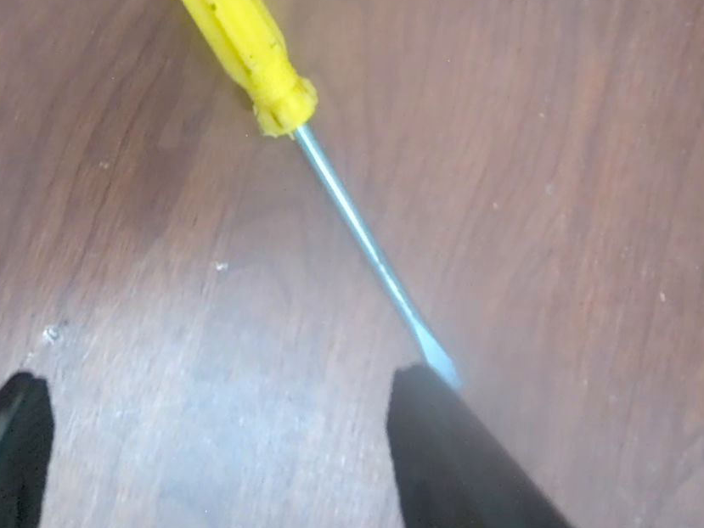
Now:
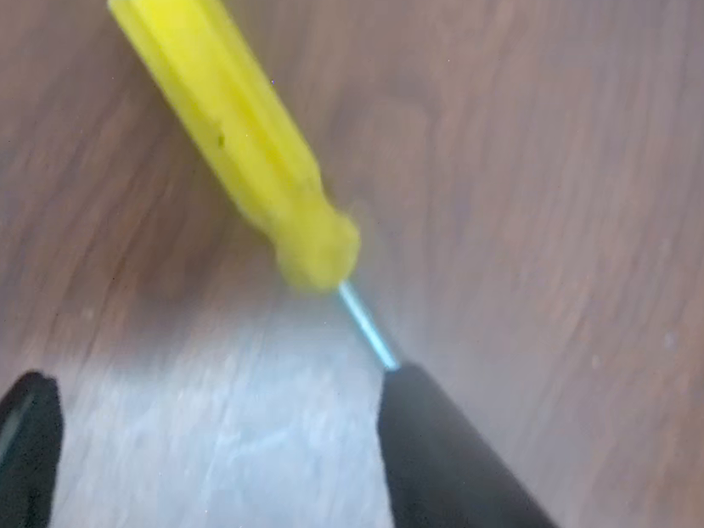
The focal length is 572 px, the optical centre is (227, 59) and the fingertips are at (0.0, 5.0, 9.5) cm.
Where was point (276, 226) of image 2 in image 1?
[253, 78]
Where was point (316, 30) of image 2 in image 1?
out of view
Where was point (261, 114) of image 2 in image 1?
out of view
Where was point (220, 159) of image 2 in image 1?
[211, 24]
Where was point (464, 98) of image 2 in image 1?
out of view
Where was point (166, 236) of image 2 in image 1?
[167, 101]
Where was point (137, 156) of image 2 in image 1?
[143, 36]
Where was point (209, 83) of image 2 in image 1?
out of view
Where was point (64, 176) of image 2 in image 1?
[84, 53]
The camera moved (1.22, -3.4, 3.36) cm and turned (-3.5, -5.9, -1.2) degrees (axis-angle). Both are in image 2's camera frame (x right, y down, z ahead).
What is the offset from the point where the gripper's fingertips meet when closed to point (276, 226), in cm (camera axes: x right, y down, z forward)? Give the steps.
Same point in image 1: (253, 78)
Lens distortion: small
Corrected for the turn = (253, 78) rotated by (3.5, 5.9, 1.2) degrees = (312, 44)
Parallax in y = 44 − 226 = -182 px
Pixels from centre = 44 − 59 = -15 px
Depth = (focal length × move down − pixels from centre × move ahead) ÷ parallax = (572 × (-3.4) − (-15) × 3.36) ÷ (-182) = (-1944.8 − (-50.4)) ÷ (-182) = -1894.4 ÷ (-182) = 10.4 cm
Right of the camera ≈ 0.9 cm
Down from the camera ≈ 2.8 cm
Offset = (right, down, depth) − fingertips = (0.9, 2.8, 10.4) − (0.0, 5.0, 9.5) = (0.9, -2.2, 0.9) cm
Between the fingers? no
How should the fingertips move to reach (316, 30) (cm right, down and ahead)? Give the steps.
Same point in image 1: out of view, so can't triangulate
Estimated depth ≈ 12.3 cm
Right of the camera = (x − centre x) × depth ÷ focal length = (316 − 227) × 12.3 ÷ 572 = 1.9 cm
Down from the camera = (y − centre y) × depth ÷ focal length = (30 − 59) × 12.3 ÷ 572 = -0.6 cm
Offset = (right, down, depth) − fingertips = (1.9, -0.6, 12.3) − (0.0, 5.0, 9.5) = (1.9, -5.6, 2.8) cm
Between the fingers? no
